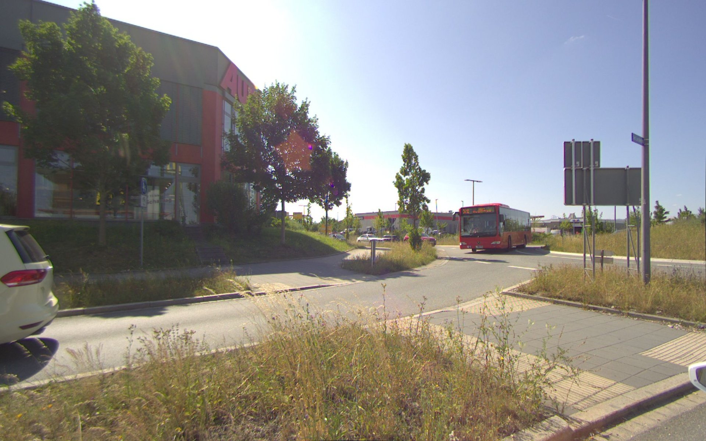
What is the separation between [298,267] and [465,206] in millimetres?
13853

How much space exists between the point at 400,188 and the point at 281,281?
12.5 meters

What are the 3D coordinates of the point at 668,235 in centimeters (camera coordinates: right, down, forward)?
(1614, 62, 1867)

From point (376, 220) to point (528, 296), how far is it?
234 feet

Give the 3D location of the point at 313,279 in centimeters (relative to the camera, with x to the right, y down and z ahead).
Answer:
(-127, 161, 1076)

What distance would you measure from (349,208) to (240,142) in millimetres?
28392

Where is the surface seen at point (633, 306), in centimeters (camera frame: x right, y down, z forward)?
(473, 136, 618)

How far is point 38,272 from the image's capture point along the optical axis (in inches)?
169

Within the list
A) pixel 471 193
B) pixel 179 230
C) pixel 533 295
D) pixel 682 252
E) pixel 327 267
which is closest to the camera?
pixel 533 295

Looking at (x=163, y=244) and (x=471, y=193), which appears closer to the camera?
(x=163, y=244)

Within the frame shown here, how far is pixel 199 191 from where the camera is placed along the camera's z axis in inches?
870

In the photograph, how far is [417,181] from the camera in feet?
66.2

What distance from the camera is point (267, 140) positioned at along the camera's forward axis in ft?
54.7

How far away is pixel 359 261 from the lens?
43.7 ft

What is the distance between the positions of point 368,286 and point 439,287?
1.78 meters

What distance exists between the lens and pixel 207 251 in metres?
15.1

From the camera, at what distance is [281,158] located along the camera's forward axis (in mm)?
16913

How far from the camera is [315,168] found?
1819cm

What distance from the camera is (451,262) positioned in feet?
50.4

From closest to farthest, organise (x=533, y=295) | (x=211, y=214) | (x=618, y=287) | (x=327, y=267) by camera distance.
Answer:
1. (x=618, y=287)
2. (x=533, y=295)
3. (x=327, y=267)
4. (x=211, y=214)

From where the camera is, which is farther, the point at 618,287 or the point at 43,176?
the point at 43,176

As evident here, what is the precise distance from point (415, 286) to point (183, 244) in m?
10.8

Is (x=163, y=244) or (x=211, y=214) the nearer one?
(x=163, y=244)
